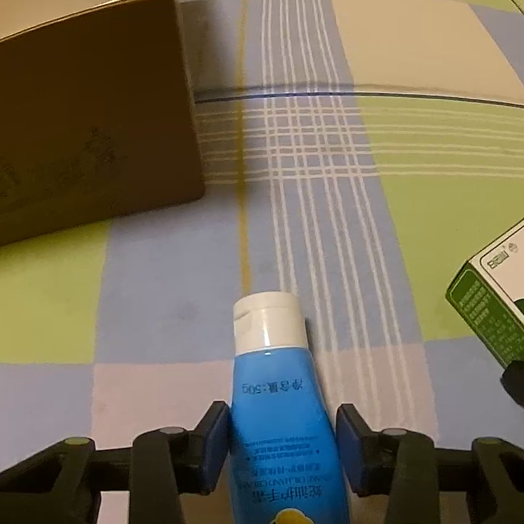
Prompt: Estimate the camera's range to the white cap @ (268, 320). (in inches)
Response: 6.4 in.

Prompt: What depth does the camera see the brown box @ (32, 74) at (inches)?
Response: 4.8 in.

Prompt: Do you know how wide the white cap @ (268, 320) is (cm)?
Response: 2.7 cm.

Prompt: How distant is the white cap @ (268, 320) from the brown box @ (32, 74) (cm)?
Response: 13.1 cm.

